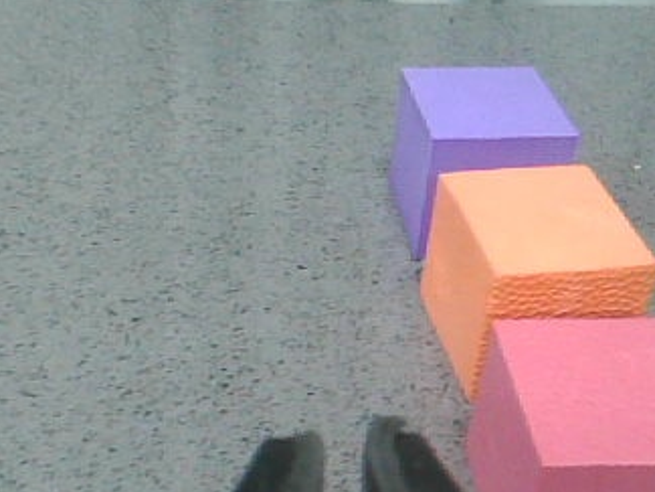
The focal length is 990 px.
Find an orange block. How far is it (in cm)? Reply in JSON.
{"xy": [532, 262], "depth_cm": 32.2}
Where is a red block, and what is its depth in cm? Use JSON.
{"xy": [607, 446], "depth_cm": 26.0}
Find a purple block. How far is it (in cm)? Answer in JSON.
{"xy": [482, 140], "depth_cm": 38.8}
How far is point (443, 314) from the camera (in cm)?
37.3
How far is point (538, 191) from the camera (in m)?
0.356
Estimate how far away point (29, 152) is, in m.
0.465
